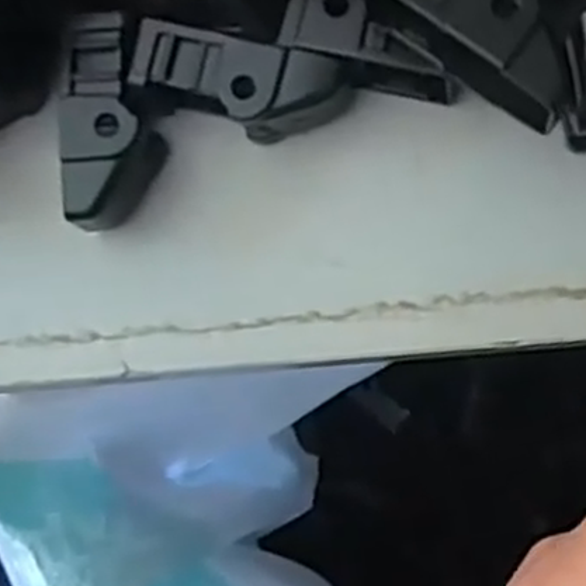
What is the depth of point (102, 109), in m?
0.24
